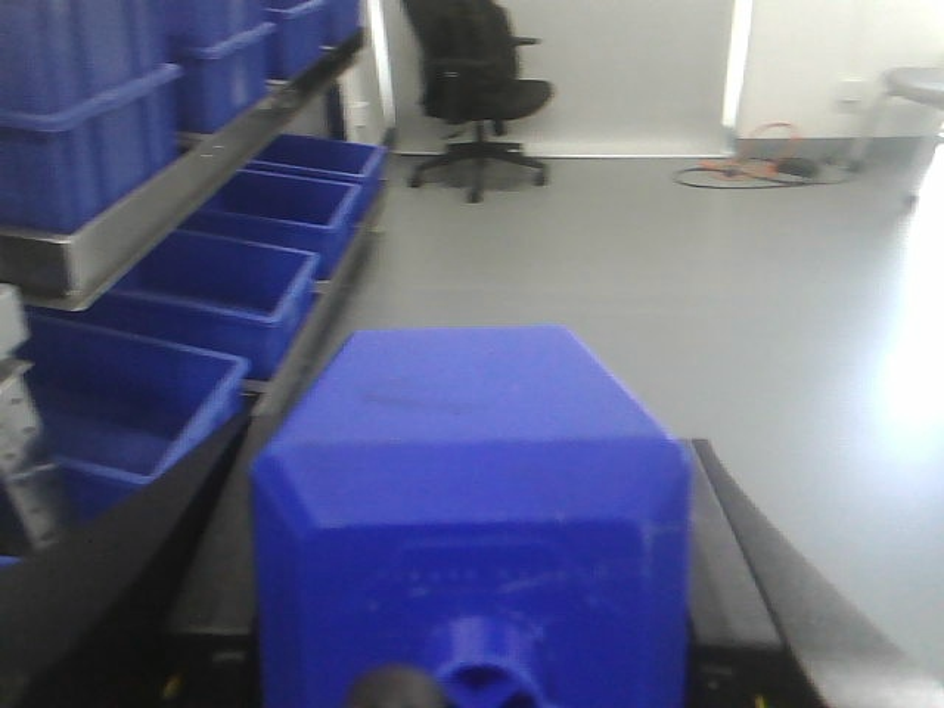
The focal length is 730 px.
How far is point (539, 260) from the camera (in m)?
2.57
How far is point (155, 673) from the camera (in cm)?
8.0
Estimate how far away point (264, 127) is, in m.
1.61
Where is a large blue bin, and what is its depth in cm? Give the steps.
Location: (469, 500)
Edges: (254, 516), (688, 516)
Apparent size = 688 - 254 = 434 px
Real size ≈ 4.4 cm
Depth = focal length · real size / apparent size = 730 · 4.4 / 434 = 7.4 cm
